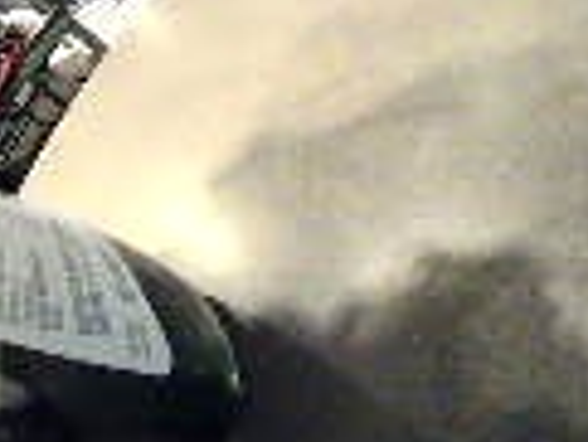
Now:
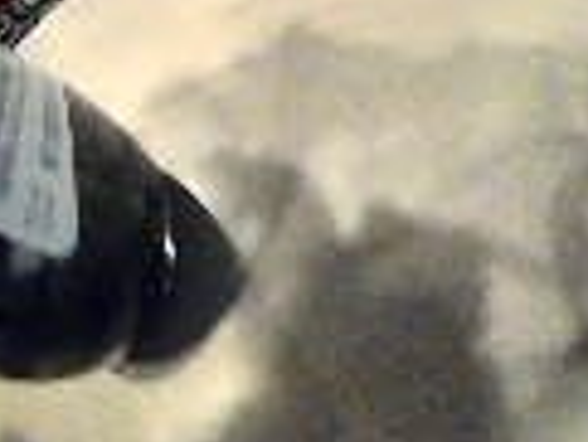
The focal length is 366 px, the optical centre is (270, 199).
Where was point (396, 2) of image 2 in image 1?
[400, 55]
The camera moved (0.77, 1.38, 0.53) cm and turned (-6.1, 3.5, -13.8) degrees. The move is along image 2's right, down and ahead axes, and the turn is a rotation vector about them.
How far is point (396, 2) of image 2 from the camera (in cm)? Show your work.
Same point in image 1: (400, 55)
Lens distortion: too large to triangulate
Estimated depth ~ 10.2 cm
